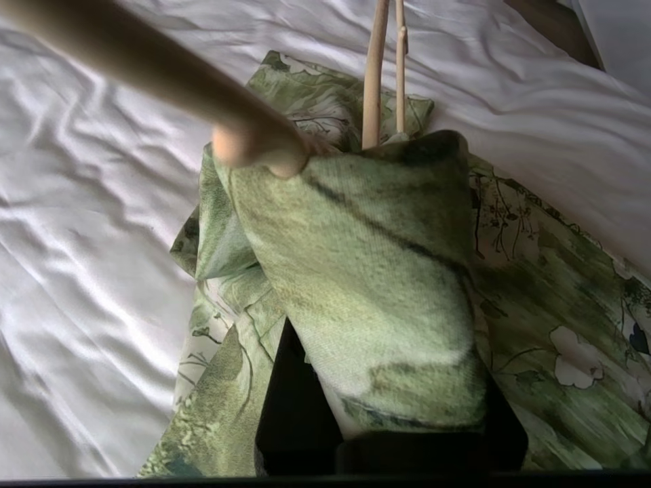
Prompt: Calculate the distance from the spot at pixel (91, 356) to the spot at pixel (452, 66). Answer in inches. A rough figure will do.
Response: 16 inches

Prompt: Work out how far the spot at pixel (59, 344) is from the spot at pixel (1, 468). Answer in inches. A rough figure will do.
Response: 3 inches

Prompt: Which object lies further away from the lens, the spot at pixel (278, 41) or the spot at pixel (76, 339)?
Response: The spot at pixel (278, 41)

Prompt: how far is it the spot at pixel (505, 324) to the spot at pixel (278, 41)
Answer in inches. A rough figure will do.
Response: 13 inches

Prompt: How far away from the viewer does the spot at pixel (59, 344) sit? Answer in inches. A rough figure will do.
Response: 11 inches

